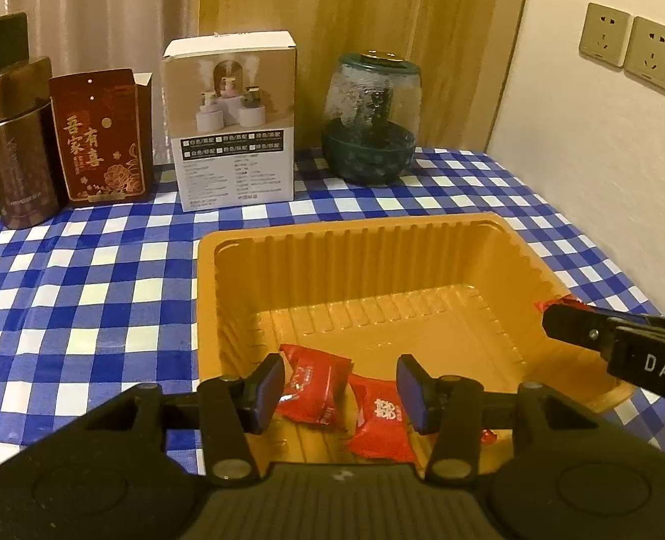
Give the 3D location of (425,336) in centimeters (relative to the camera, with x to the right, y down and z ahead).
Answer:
(7.6, 5.5, 29.9)

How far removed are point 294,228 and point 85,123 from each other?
27.9 cm

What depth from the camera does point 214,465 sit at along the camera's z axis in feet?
0.201

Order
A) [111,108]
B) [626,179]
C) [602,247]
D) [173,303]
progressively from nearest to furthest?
[173,303] → [111,108] → [626,179] → [602,247]

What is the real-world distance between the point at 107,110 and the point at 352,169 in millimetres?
306

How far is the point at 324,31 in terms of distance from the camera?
1.420 ft

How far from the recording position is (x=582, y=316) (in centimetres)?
14.8

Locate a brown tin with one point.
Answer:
[15,144]

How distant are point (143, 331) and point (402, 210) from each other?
0.318m

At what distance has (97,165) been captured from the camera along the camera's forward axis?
14.21 inches

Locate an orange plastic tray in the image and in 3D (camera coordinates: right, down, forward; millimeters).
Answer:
[332,232], at (0, -29, 291)

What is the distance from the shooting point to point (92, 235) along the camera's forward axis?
13.92 inches

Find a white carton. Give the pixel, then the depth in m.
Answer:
[231,119], 0.351 m

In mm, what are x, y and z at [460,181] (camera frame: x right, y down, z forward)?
(191, -134, 529)

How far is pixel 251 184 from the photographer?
1.341 feet

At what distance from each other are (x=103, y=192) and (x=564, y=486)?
48.2 centimetres

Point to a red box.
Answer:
[98,139]

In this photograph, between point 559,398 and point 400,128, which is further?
point 400,128

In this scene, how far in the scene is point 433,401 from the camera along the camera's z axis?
9.7 centimetres

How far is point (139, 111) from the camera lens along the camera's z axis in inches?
13.60

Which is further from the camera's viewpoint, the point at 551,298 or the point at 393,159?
the point at 393,159
